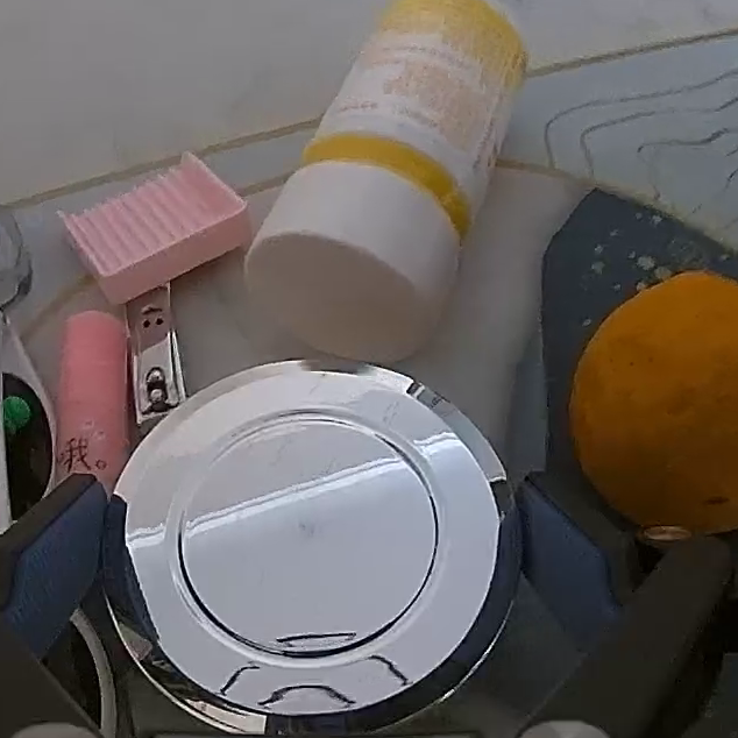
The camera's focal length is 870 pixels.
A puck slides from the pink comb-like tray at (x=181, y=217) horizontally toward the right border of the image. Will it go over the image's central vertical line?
yes
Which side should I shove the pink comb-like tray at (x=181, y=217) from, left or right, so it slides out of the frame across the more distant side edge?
left
